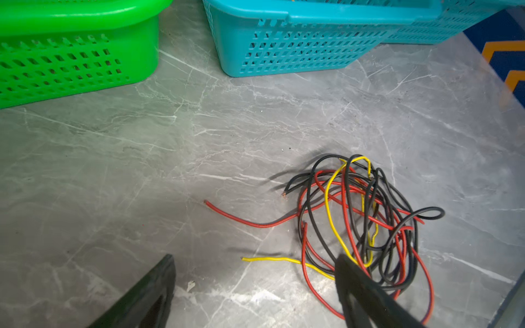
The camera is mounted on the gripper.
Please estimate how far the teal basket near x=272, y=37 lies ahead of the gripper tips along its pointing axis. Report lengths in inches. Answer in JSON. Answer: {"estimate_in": 5.3}
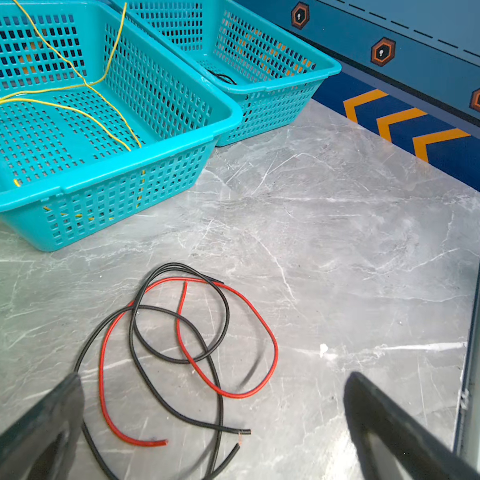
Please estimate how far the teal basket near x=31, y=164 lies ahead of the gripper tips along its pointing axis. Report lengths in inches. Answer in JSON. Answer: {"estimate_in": 10.6}
